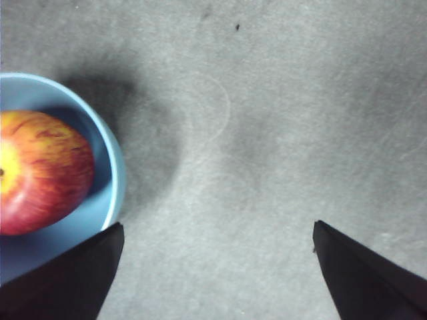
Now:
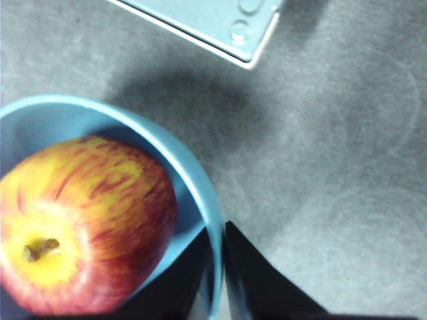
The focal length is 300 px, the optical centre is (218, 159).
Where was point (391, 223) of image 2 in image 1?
[225, 178]
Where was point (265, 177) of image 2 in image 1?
[145, 159]
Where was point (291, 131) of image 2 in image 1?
[159, 126]
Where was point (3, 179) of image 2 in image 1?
out of view
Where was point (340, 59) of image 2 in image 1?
[182, 80]
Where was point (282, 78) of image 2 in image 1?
[149, 93]
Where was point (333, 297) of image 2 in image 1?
[199, 237]
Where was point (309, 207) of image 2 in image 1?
[175, 176]
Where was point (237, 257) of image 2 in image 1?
on the gripper
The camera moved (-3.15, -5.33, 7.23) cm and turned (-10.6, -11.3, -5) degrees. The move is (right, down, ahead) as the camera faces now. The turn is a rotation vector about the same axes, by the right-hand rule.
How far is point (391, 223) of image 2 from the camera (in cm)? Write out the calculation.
In image 1: (225, 178)
Lens distortion: small
With the camera's turn undone = (225, 178) rotated by (10.6, 11.3, 5) degrees = (286, 125)
Shift in x = 286 - 391 = -105 px
Pixels from centre = 286 - 218 = 68 px
Depth = (focal length × move right - pixels from centre × move ahead) / shift = (300 × (-3.15) - 68 × 7.23) / (-105) = (-945 - 491.64) / (-105) = -1436.64 / (-105) = 13.7 cm
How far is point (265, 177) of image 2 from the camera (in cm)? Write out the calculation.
In image 1: (145, 159)
Lens distortion: small
With the camera's turn undone = (145, 159) rotated by (10.6, 11.3, 5) degrees = (208, 100)
Shift in y = 100 - 177 = -77 px
Pixels from centre = 100 - 159 = -59 px
Depth = (focal length × move down - pixels from centre × move ahead) / shift = (300 × (-5.33) - (-59) × 7.23) / (-77) = (-1599 - (-426.57)) / (-77) = -1172.43 / (-77) = 15.2 cm
